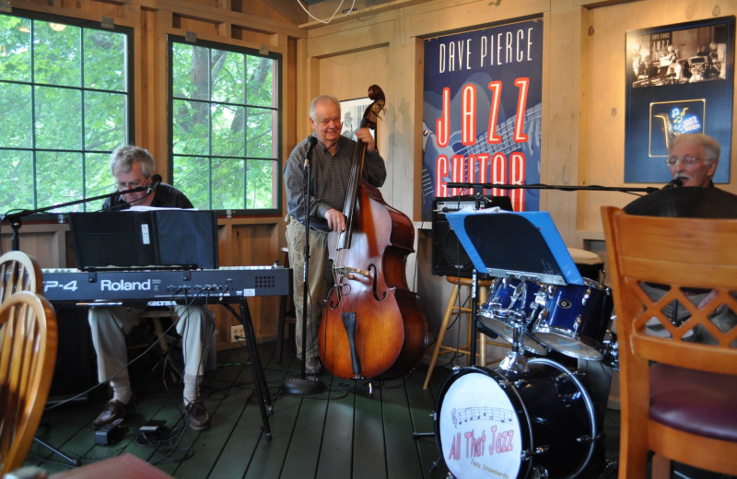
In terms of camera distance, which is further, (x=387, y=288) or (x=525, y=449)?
(x=387, y=288)

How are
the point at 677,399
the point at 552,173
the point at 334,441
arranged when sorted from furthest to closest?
the point at 552,173
the point at 334,441
the point at 677,399

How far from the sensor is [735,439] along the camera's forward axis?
1.39 m

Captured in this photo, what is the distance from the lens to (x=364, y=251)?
3.33m

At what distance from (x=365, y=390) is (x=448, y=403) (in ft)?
4.45

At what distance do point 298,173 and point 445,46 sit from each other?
135cm

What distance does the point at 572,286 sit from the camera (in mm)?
2279

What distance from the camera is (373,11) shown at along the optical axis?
4.53 meters

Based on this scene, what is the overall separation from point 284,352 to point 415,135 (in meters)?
1.78

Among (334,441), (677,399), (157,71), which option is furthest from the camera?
(157,71)

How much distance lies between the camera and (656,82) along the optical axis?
3314mm

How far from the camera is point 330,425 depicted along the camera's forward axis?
10.4ft

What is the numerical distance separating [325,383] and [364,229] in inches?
42.6

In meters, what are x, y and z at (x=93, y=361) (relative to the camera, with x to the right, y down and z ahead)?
(-1.50, 0.66, 3.50)

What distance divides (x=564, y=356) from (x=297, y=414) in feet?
4.50

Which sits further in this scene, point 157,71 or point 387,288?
point 157,71

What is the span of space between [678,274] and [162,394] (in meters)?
3.02

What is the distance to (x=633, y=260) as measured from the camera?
4.74ft

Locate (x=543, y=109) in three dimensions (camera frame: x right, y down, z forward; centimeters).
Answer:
(101, -75, 371)

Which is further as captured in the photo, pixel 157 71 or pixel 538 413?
pixel 157 71

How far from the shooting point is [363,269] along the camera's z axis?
3328 mm

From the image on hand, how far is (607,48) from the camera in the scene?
11.5ft

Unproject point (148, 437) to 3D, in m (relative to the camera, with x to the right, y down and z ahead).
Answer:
(-0.99, 0.89, 2.90)
